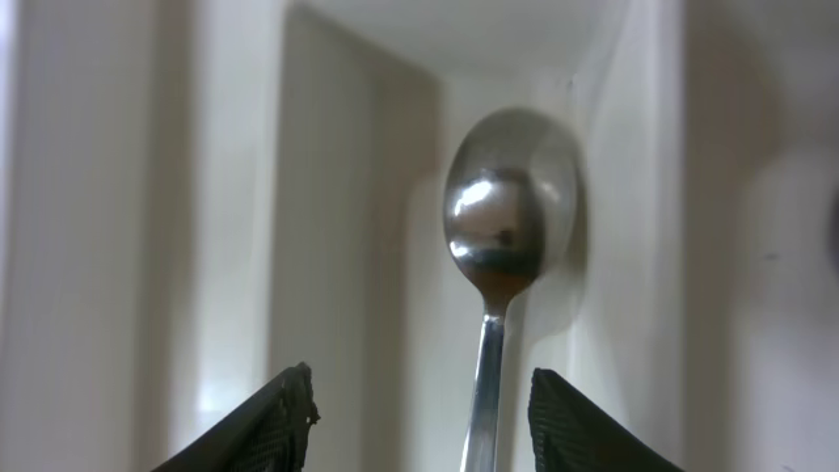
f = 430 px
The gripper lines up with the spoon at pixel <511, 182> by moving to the right.
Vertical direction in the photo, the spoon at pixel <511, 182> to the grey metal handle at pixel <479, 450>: down.
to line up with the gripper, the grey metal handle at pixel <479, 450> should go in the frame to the left.
